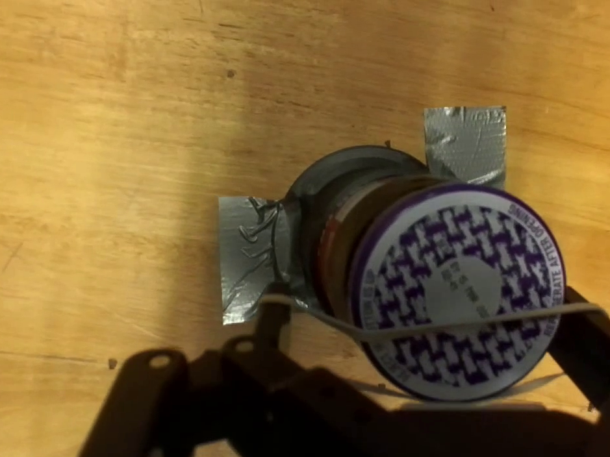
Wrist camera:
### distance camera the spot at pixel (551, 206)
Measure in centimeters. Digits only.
28.1

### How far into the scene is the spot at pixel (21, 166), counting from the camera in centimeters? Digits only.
25.2

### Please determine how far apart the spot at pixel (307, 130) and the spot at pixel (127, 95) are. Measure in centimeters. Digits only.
9.6

